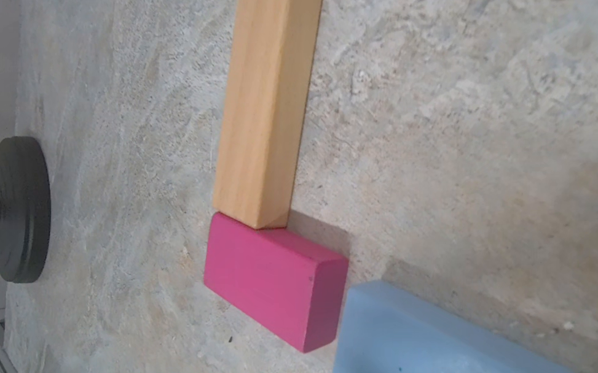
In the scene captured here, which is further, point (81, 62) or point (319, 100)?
point (81, 62)

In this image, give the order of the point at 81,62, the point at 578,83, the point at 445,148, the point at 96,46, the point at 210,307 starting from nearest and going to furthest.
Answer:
1. the point at 578,83
2. the point at 445,148
3. the point at 210,307
4. the point at 96,46
5. the point at 81,62

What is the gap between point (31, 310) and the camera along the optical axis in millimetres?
415

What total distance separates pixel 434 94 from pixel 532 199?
0.130 feet

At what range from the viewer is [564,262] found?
3.36 inches

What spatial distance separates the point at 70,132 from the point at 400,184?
29.9 cm

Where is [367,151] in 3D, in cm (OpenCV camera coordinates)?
(2.3, -1.0, 13.3)

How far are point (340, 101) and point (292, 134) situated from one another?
0.022 m

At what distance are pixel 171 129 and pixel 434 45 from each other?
0.156 metres

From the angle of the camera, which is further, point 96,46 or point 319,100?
point 96,46

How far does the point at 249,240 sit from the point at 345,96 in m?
0.058

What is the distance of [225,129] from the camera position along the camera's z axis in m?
0.168

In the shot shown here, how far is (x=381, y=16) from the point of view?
0.130 m

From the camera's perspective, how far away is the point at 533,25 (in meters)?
0.093

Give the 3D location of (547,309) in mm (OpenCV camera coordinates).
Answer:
(59, 28, 88)

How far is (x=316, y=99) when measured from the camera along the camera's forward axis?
15.1 centimetres

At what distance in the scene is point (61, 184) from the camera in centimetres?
36.3

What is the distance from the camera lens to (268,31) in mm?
149

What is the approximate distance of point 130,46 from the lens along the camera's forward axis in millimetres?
274

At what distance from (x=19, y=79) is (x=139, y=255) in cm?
28.3

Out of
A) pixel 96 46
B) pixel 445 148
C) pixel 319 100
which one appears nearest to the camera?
pixel 445 148

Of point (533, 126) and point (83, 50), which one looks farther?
point (83, 50)

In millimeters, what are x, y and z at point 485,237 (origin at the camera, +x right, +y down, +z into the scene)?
(49, 13, 100)
